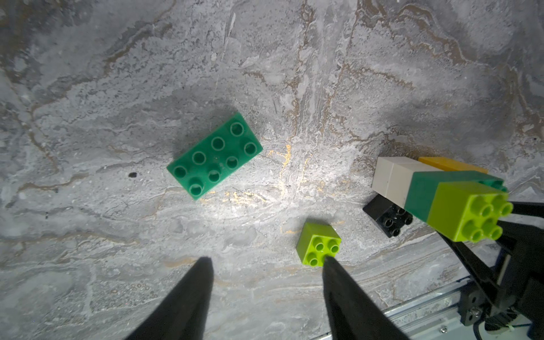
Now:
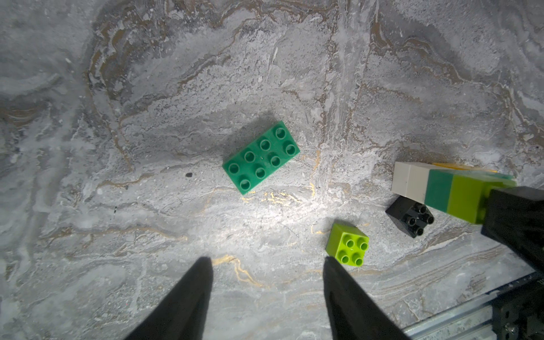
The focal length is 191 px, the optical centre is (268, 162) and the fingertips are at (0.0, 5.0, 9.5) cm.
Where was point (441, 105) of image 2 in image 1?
[437, 91]
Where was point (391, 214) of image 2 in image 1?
[368, 213]
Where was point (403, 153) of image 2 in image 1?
[388, 146]
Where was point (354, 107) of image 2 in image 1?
[333, 93]
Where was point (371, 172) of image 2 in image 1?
[350, 168]
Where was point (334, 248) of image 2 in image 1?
[304, 250]
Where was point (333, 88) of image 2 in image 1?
[308, 70]
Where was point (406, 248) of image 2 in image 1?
[381, 244]
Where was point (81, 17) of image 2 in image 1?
out of view
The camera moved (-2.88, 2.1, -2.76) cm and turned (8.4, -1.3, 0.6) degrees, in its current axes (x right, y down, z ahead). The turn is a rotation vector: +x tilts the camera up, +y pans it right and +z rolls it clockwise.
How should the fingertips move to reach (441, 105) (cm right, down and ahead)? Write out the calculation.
Match in image 1: (437, 91)
Lens distortion: small
Corrected for the turn = (437, 91) rotated by (-8.4, 1.3, -0.6) degrees = (437, 119)
Parallax in y = 119 - 105 = 14 px
Pixels from centre = 119 - 162 = -43 px
Depth = (focal length · move down - pixels from centre · move ahead) / parallax = (191 · 2.1 - (-43) · (-2.76)) / 14 = (401.1 - 118.68) / 14 = 282.42 / 14 = 20.2 cm
Right of the camera ≈ 18.4 cm
Down from the camera ≈ -5.6 cm
From the fingertips = (right, down, depth) - fingertips = (18.4, -5.6, 20.2) - (0.0, 5.0, 9.5) = (18.4, -10.6, 10.7) cm
Between the fingers? no
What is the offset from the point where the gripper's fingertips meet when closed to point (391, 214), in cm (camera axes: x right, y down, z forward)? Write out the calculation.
Match in image 1: (368, 213)
Lens distortion: small
Corrected for the turn = (368, 213) rotated by (-8.4, 1.3, -0.6) degrees = (380, 244)
Parallax in y = 244 - 214 = 30 px
Pixels from centre = 244 - 162 = 82 px
Depth = (focal length · move down - pixels from centre · move ahead) / parallax = (191 · 2.1 - 82 · (-2.76)) / 30 = (401.1 - (-226.32)) / 30 = 627.42 / 30 = 20.9 cm
Right of the camera ≈ 13.5 cm
Down from the camera ≈ 5.4 cm
From the fingertips = (right, down, depth) - fingertips = (13.5, 5.4, 20.9) - (0.0, 5.0, 9.5) = (13.5, 0.4, 11.4) cm
Between the fingers? no
